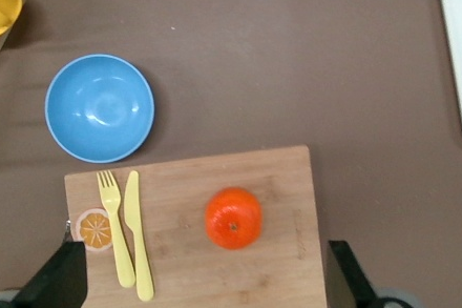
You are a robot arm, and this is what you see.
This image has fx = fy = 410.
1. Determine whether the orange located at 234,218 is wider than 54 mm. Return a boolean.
True
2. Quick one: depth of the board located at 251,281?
It's roughly 54.5 cm from the lens.
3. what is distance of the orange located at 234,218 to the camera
Looks like 48.6 cm.
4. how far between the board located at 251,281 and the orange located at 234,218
~12.0 cm
